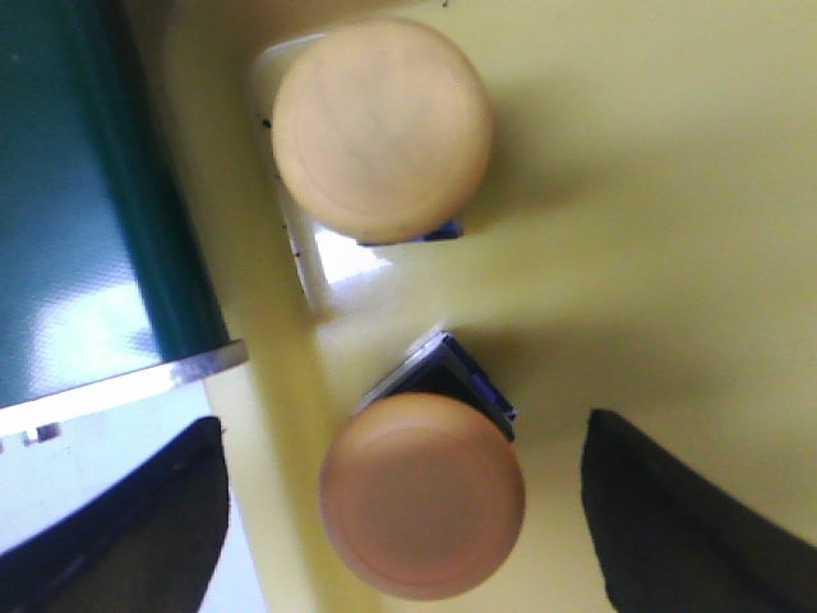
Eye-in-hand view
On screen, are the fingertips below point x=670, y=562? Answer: no
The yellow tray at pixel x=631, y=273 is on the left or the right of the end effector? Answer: right
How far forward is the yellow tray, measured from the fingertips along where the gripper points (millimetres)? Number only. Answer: 78
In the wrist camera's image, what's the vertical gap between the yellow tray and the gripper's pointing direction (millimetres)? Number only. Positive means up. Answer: 11
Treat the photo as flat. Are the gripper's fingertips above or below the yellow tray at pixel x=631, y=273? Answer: below
